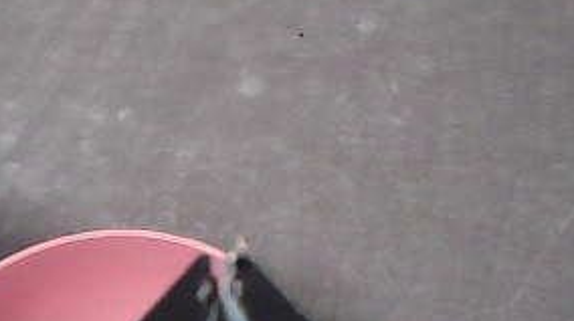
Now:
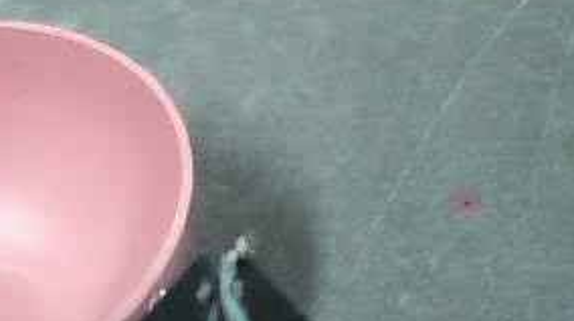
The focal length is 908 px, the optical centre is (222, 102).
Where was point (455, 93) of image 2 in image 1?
[522, 289]
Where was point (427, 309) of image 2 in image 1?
out of view
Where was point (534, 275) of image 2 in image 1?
out of view
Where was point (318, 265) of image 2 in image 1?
out of view
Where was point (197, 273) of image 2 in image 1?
on the gripper
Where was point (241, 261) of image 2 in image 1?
on the gripper
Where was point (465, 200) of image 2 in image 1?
out of view
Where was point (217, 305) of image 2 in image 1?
on the gripper
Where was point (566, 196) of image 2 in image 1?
out of view
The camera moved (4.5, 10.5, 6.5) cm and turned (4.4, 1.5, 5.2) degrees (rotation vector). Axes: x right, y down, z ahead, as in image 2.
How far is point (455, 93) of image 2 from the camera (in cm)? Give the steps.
Same point in image 1: (522, 289)
Lens distortion: small
Without the rotation = (522, 289) rotated by (-4.4, -1.5, -5.2) degrees = (520, 334)
Parallax in y = 334 - 93 = 241 px
Pixels from centre = 334 - 102 = 232 px
Depth = (focal length · move down - pixels from centre · move ahead) / parallax = (908 · 10.5 - 232 · 6.5) / 241 = (9534 - 1508) / 241 = 8026 / 241 = 33.3 cm
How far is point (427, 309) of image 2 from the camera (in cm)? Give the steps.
Same point in image 1: out of view, so can't triangulate
Depth by eye ≈ 26.0 cm
